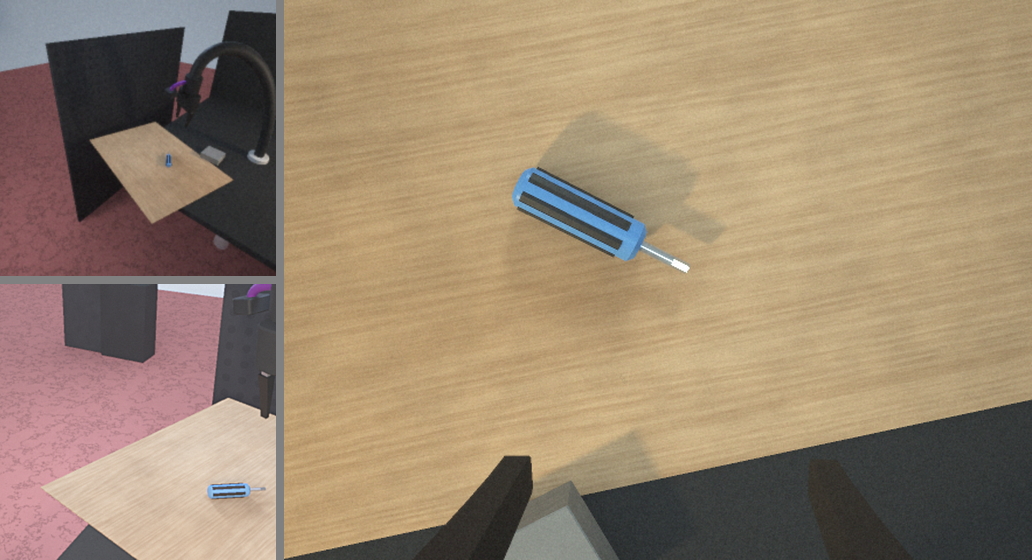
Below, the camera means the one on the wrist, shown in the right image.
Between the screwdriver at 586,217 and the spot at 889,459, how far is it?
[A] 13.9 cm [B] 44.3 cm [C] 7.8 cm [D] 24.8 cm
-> D
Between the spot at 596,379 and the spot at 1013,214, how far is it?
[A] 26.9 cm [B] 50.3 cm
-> A
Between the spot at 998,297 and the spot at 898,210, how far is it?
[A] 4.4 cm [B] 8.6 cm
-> B
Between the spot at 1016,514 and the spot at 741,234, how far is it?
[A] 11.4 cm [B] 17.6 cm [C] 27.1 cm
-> C
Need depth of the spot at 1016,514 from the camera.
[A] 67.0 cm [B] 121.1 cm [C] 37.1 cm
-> C
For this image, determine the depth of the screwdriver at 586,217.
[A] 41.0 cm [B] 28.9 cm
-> B
